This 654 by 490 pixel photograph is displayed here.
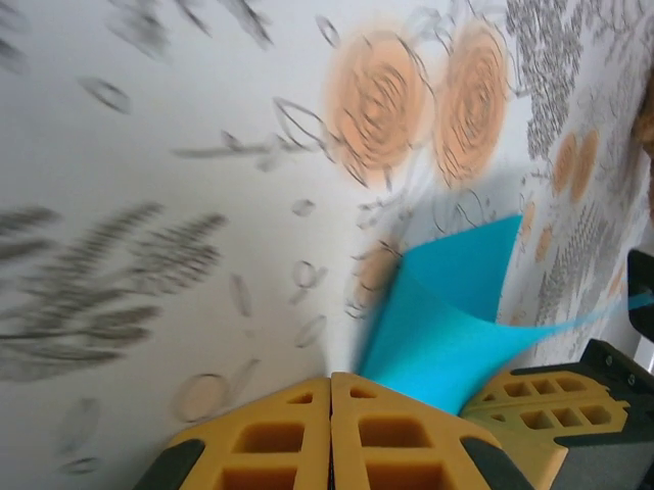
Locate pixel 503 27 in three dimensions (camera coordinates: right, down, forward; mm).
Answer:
(50, -60, 110)

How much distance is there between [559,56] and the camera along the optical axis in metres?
0.147

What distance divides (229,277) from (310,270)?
19 mm

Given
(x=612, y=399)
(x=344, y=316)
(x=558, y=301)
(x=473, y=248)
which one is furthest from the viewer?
(x=558, y=301)

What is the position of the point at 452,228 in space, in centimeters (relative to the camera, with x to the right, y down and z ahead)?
(3.9, -0.5, 12.0)

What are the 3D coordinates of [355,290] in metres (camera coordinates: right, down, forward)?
(0.007, 0.010, 0.093)

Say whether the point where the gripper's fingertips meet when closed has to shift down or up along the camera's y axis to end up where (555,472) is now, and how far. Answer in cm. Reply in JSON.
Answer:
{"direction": "down", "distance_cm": 4.9}

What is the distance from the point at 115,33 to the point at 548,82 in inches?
5.89

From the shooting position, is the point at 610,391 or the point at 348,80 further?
the point at 610,391

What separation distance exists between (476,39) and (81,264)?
0.103m

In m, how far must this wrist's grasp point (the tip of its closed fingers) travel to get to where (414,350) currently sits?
0.024

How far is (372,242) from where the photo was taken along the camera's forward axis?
9.2cm

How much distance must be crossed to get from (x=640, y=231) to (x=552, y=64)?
50.2cm

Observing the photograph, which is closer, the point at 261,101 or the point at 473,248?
the point at 261,101

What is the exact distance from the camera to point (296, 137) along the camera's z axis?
6.8cm

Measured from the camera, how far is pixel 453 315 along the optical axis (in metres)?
0.098

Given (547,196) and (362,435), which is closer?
(362,435)

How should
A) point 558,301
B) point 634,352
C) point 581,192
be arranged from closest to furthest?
1. point 581,192
2. point 558,301
3. point 634,352

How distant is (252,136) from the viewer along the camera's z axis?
0.062 m

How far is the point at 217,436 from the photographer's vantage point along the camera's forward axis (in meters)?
0.064

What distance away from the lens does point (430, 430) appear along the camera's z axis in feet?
0.215

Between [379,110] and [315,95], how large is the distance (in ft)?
0.061

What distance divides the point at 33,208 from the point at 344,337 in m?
0.068

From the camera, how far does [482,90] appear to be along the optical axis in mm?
111

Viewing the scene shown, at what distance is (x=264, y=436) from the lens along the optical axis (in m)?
0.072

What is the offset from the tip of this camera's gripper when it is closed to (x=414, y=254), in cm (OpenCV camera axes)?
(2.2, -3.2, 1.3)

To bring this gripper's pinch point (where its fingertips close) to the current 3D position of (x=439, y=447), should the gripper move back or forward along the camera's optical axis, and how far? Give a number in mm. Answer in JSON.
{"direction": "back", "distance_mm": 33}
